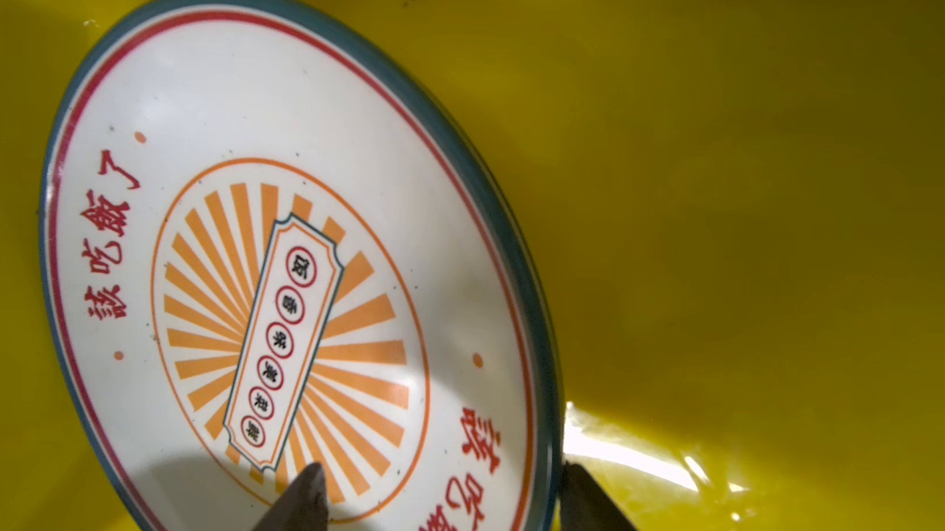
| the sunburst plate @ x=109, y=125 left-right relation to gripper | Left |
| the banner @ x=284, y=340 left-right relation to gripper | Left |
| gripper advance to level with the banner @ x=284, y=340 | 0.05 meters |
| fingertips to the sunburst plate @ x=109, y=125 along approach axis | 0.07 meters |
